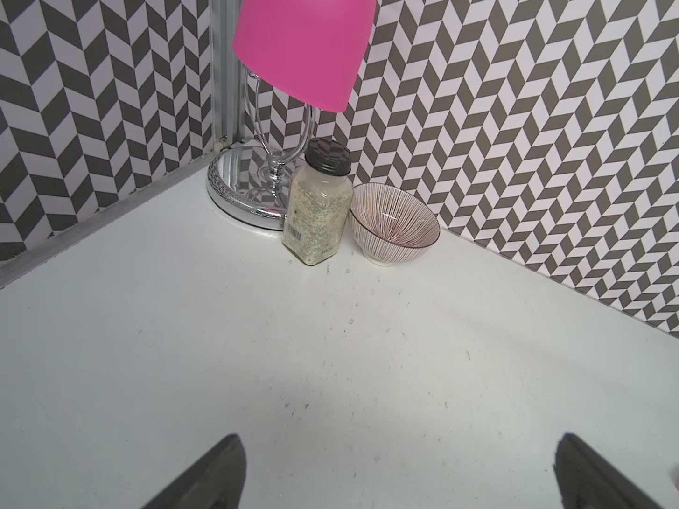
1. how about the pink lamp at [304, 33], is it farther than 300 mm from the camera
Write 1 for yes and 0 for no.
0
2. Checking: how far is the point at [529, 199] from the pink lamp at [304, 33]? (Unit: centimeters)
about 40.1 cm
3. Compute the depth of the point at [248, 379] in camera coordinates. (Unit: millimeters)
about 254 mm
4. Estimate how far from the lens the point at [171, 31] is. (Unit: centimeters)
about 41.0 cm
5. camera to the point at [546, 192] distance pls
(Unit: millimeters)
about 433 mm
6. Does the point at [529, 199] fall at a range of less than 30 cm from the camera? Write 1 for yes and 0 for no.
0
